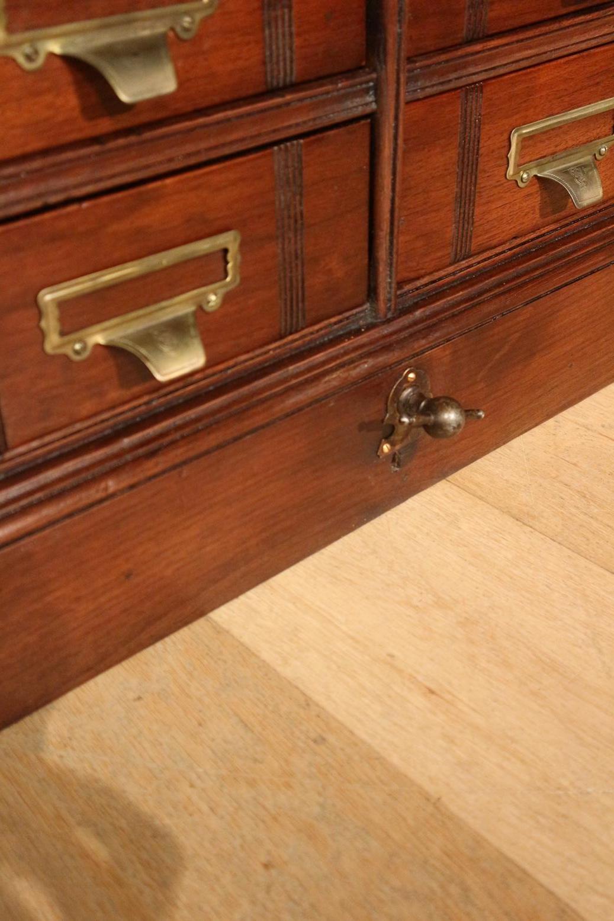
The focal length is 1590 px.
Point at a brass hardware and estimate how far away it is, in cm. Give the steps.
Pixel: (151, 323)
Edges: (44, 341), (237, 283)
Size in pixels = √((237 − 44)² + (341 − 283)²) = 202 px
Real size ≈ 7.4 cm
Depth = focal length × real size / size in pixels = 1590 × 7.4 / 202 = 58.2 cm
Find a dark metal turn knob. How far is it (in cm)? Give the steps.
Pixel: (419, 416)
Edges: (379, 445), (453, 398)
Size in pixels = √((453 − 379)² + (445 − 398)²) = 88 px
Real size ≈ 3.8 cm
Depth = focal length × real size / size in pixels = 1590 × 3.8 / 88 = 68.7 cm
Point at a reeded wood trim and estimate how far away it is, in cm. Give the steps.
Pixel: (290, 235)
Edges: (288, 143), (292, 333)
Size in pixels = √((292 − 288)² + (333 − 143)²) = 190 px
Real size ≈ 7.4 cm
Depth = focal length × real size / size in pixels = 1590 × 7.4 / 190 = 61.9 cm
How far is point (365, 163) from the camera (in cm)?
63.3
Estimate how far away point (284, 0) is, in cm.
57.5
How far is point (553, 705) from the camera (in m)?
0.627
